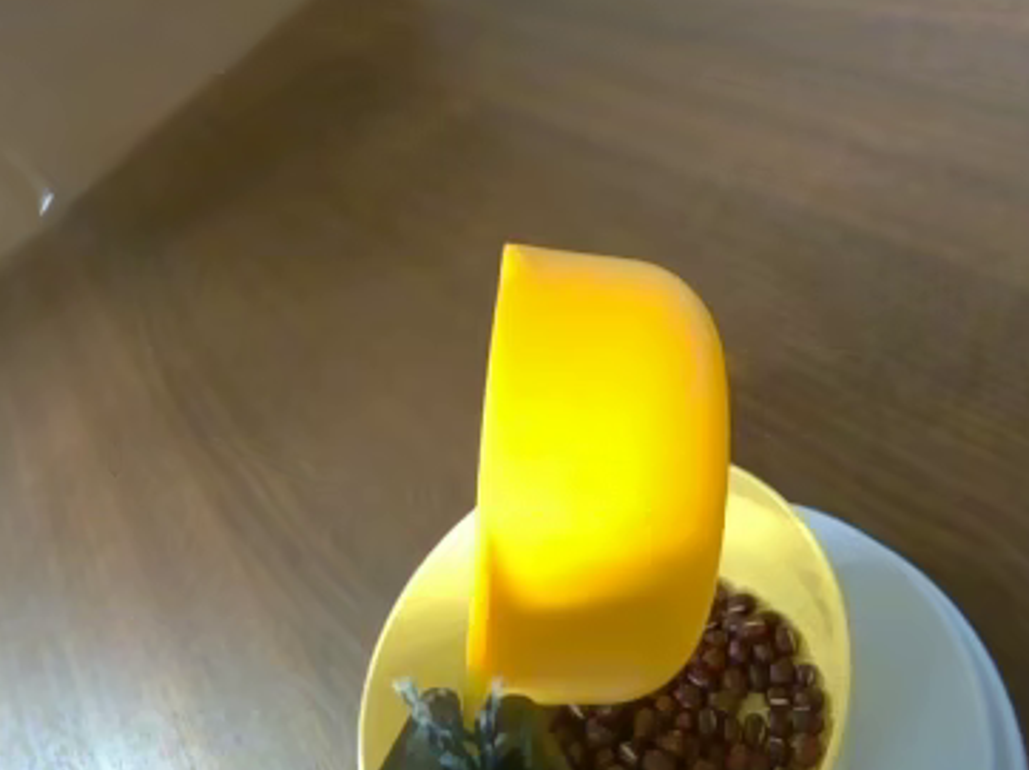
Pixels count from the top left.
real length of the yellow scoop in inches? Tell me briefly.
It comes to about 2 in.
